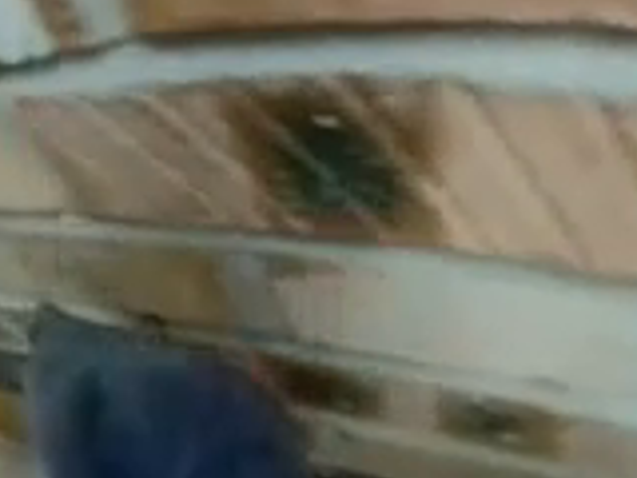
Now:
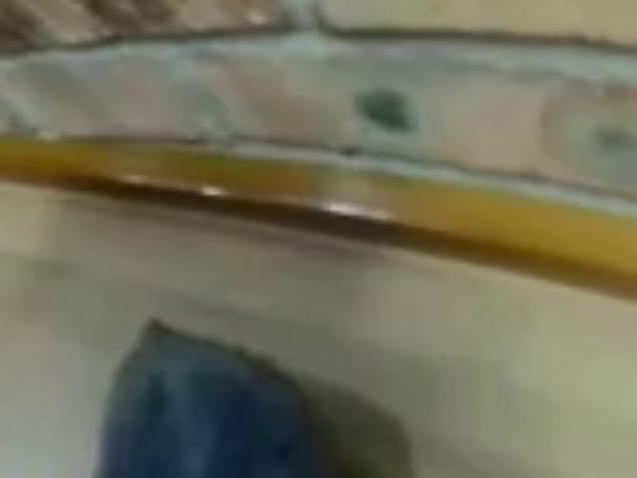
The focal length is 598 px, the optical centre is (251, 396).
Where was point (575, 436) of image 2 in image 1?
out of view
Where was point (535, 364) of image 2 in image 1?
out of view
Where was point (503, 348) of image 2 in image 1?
out of view
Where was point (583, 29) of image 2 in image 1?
out of view
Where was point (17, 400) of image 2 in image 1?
out of view
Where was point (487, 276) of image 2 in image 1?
out of view
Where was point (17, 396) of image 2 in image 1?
out of view
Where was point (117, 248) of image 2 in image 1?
out of view
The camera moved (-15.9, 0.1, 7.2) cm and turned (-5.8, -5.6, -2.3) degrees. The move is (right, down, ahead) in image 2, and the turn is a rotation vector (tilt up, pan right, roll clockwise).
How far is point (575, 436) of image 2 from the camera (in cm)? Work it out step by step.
In image 1: out of view, so can't triangulate
Depth: about 10.6 cm
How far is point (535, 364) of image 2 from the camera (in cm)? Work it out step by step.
In image 1: out of view, so can't triangulate
Depth: about 11.3 cm
